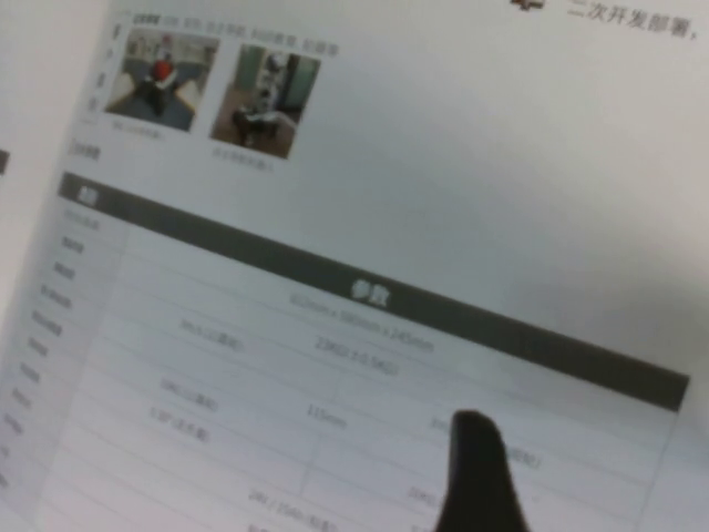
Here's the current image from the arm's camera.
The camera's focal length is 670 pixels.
the page at (366, 200) distance from viewpoint = 168 millimeters
the spot at pixel (280, 70) range from camera = 181 millimeters
the spot at pixel (50, 259) camera depth = 206 millimeters
Distance (the spot at pixel (702, 187), the page at (366, 200)) = 75 millimeters
depth to the spot at pixel (112, 221) = 197 millimeters
the spot at pixel (515, 285) camera distance = 154 millimeters
straight-line distance the spot at pixel (515, 285) to the spot at pixel (112, 221) = 117 millimeters
